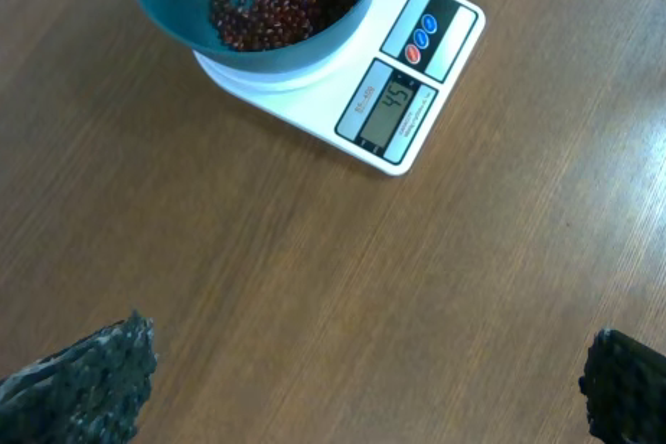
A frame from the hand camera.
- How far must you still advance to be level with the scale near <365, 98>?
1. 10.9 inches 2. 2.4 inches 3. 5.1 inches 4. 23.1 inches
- 1.
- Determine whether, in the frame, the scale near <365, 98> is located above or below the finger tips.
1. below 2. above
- 2.
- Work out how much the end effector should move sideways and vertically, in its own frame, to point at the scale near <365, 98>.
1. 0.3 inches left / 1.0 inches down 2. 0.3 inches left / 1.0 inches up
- 1.
